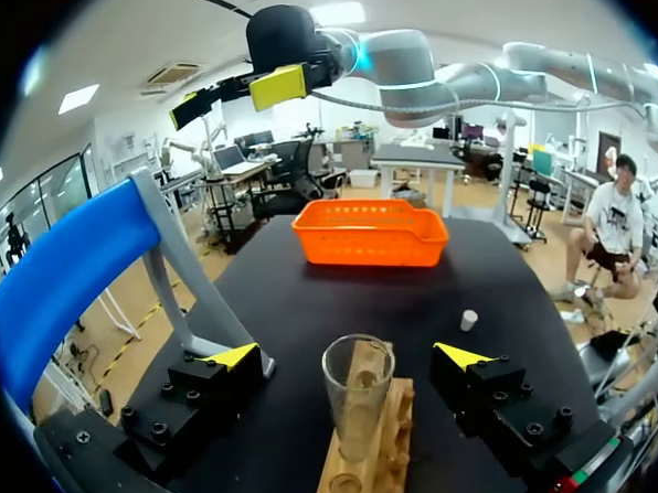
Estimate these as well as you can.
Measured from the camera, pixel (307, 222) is 51 cm away.
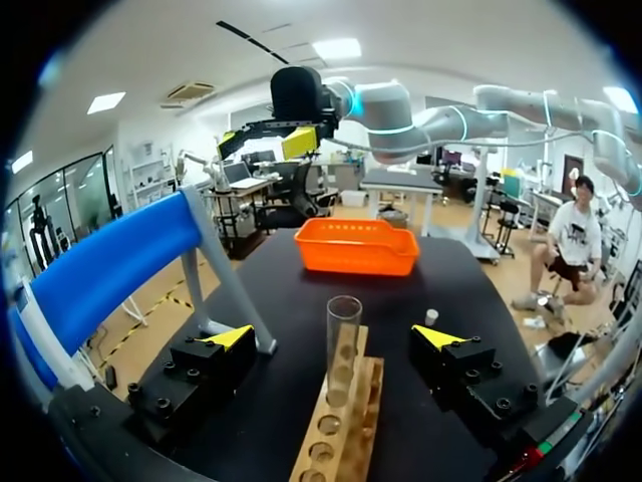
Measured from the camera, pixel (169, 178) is 349 cm away.
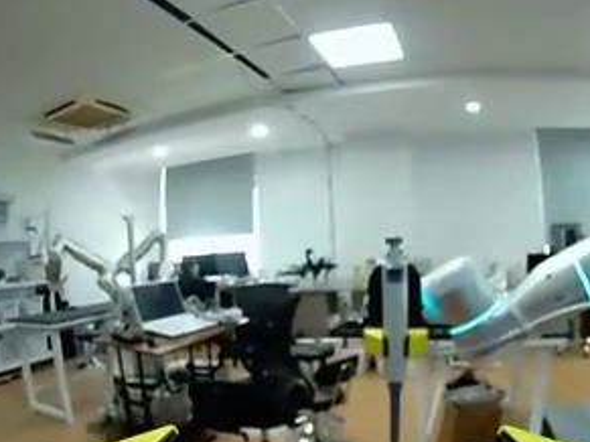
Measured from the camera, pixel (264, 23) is 267 cm away.
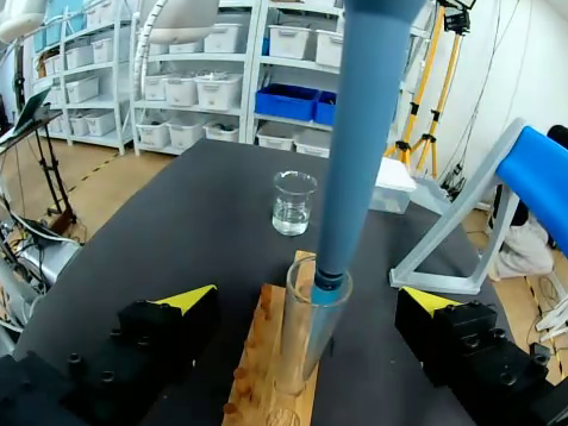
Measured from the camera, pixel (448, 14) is 111 cm away.
